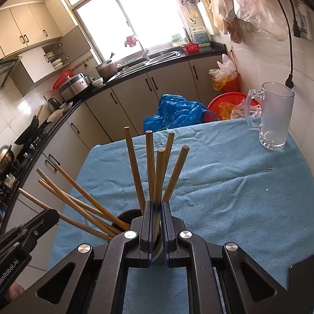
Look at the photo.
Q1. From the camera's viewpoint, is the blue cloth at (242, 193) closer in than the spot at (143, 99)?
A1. Yes.

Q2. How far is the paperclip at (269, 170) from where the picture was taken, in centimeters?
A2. Approximately 25.9 cm.

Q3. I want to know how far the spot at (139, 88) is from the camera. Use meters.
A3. Approximately 1.239 m.

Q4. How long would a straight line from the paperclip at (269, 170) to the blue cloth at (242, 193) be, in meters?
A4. Approximately 0.095 m.

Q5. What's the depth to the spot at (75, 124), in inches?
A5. Approximately 47.5 in.

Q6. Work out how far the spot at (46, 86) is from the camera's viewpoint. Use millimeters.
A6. Approximately 1332 mm.

